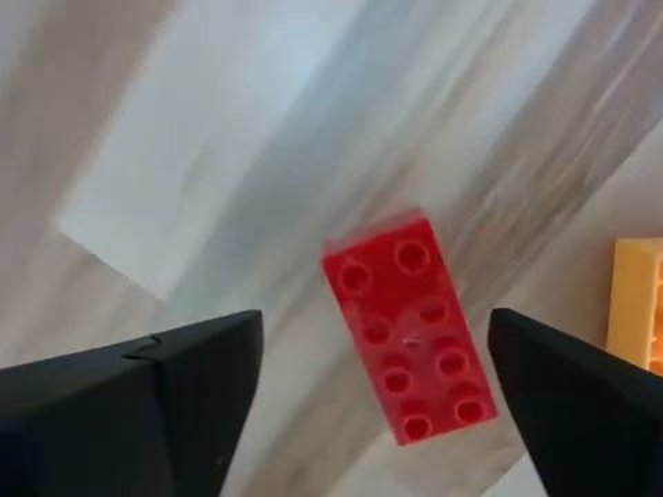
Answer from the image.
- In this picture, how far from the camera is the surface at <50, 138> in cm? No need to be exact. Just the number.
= 13
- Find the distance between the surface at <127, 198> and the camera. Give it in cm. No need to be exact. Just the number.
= 14
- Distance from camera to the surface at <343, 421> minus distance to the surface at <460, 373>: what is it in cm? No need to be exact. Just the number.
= 3
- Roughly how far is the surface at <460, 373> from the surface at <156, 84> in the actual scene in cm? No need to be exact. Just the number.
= 12
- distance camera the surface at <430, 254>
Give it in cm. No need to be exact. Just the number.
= 11
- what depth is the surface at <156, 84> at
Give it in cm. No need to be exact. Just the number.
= 13
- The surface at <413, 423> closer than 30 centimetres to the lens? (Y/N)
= Y
